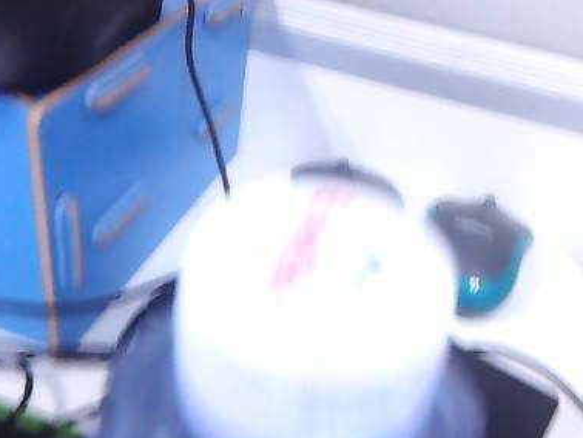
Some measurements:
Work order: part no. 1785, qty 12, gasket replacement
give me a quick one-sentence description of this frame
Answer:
A blurry, overexposed view of a white round object close to the camera, with a blue wood-edged unit on the left and dark-topped items, one of them teal, on a white surface behind it.
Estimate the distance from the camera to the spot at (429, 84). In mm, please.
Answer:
Looks like 399 millimeters.
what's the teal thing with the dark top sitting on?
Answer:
a white surface
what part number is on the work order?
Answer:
The part number is 1785.
